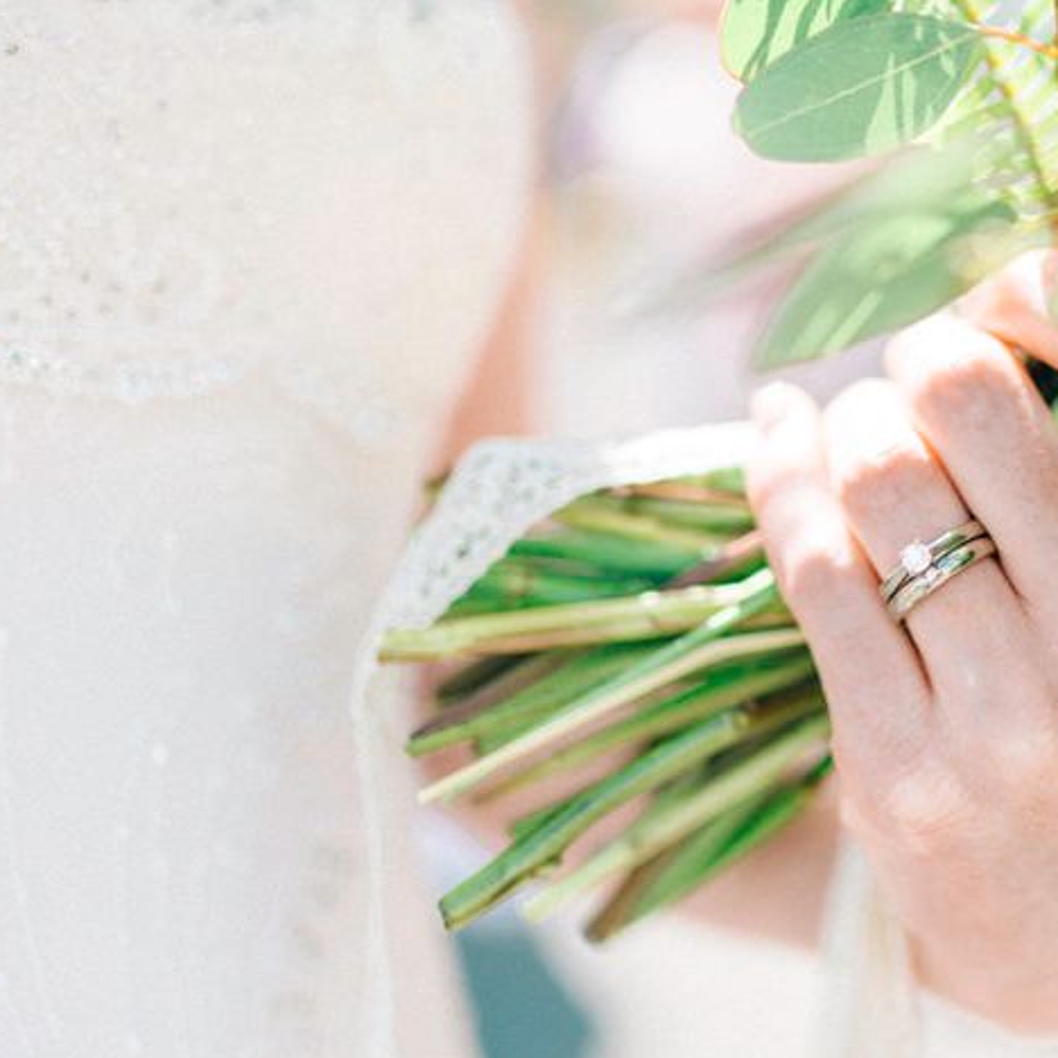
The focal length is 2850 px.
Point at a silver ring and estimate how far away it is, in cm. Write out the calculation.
Pixel: (939, 575)
Endpoints: (889, 609), (991, 539)
Size in pixels = sqrt((991 - 889)**2 + (609 - 539)**2) = 124 px
Actual size ~ 2.0 cm
Depth = focal length * actual size / size in pixels = 2850 * 2.0 / 124 = 46.0 cm
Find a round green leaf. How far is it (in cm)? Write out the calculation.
Pixel: (857, 89)
Endpoints: (735, 129), (980, 44)
Size in pixels = sqrt((980 - 735)**2 + (129 - 44)**2) = 259 px
Actual size ~ 3.9 cm
Depth = focal length * actual size / size in pixels = 2850 * 3.9 / 259 = 42.9 cm
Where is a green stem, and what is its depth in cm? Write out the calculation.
Pixel: (566, 622)
Endpoints: (380, 649), (760, 591)
Size in pixels = sqrt((760 - 380)**2 + (649 - 591)**2) = 384 px
Actual size ~ 7.6 cm
Depth = focal length * actual size / size in pixels = 2850 * 7.6 / 384 = 56.4 cm
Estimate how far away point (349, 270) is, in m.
0.593
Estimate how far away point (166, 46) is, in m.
0.549
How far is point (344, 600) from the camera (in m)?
0.599
